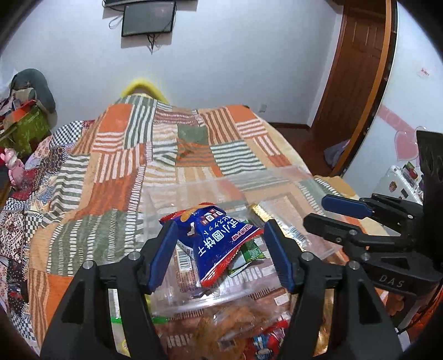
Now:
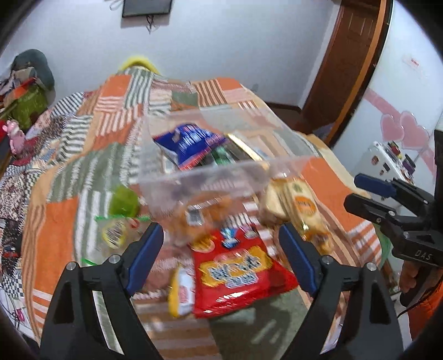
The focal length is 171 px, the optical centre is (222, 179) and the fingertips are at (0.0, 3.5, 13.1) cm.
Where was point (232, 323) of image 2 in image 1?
out of view
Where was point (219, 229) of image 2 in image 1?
[251, 338]
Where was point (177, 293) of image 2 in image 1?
out of view
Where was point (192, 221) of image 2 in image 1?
[224, 349]
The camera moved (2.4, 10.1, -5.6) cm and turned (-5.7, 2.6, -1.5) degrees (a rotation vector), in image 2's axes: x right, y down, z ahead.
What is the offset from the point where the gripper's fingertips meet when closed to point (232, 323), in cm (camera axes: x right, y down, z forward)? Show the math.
In image 1: out of view, so can't triangulate
Estimated depth ≈ 13.1 cm
Right of the camera ≈ 1.0 cm
Down from the camera ≈ 15.2 cm
Offset = (right, down, depth) - fingertips = (1.0, 15.2, 13.1) - (0.0, 3.5, 13.1) = (1.0, 11.7, 0.0) cm
Would closing now pinch that exact spot? no
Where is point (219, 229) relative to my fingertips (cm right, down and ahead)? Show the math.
In image 1: (251, 338)
Lens distortion: too large to triangulate
Estimated depth ≈ 19.2 cm
Right of the camera ≈ -0.3 cm
Down from the camera ≈ 5.8 cm
Offset = (right, down, depth) - fingertips = (-0.3, 5.8, 19.2) - (0.0, 3.5, 13.1) = (-0.3, 2.3, 6.1) cm
Would closing now pinch that exact spot? no
